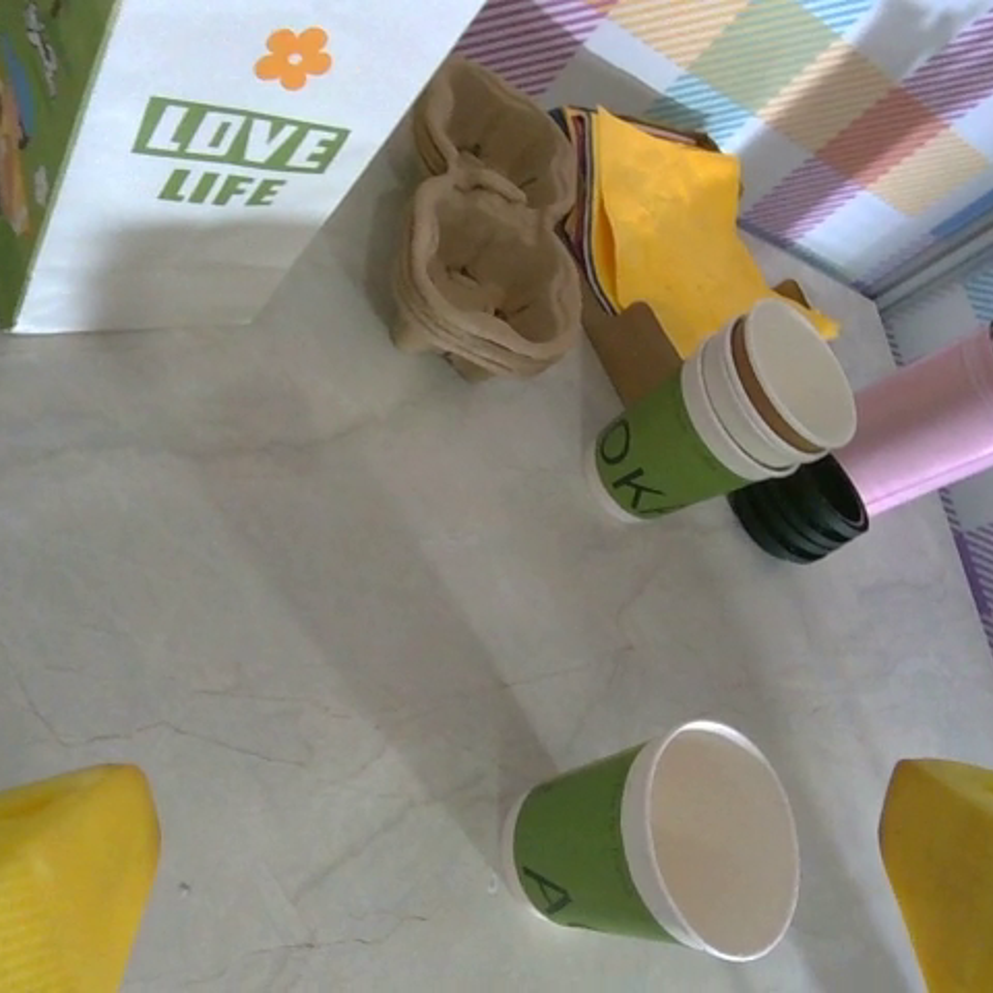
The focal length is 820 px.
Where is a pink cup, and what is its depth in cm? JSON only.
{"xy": [946, 418], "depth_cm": 61.9}
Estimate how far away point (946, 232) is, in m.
0.88
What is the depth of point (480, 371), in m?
0.47
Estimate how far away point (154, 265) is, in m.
0.32
